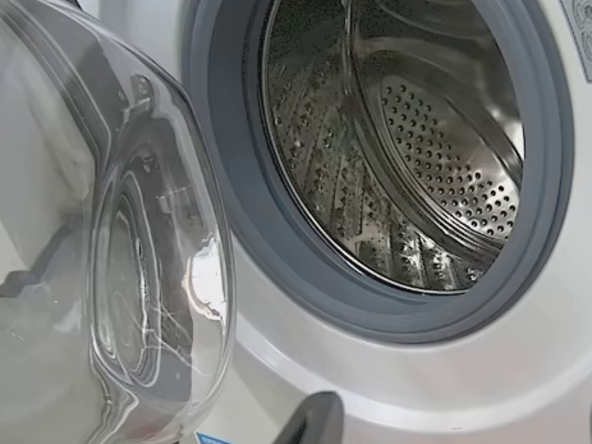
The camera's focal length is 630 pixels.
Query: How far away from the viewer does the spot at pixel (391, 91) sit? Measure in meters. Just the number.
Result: 0.909
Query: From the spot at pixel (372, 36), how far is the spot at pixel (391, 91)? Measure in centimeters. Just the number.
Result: 7.2
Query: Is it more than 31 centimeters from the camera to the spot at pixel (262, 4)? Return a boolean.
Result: true
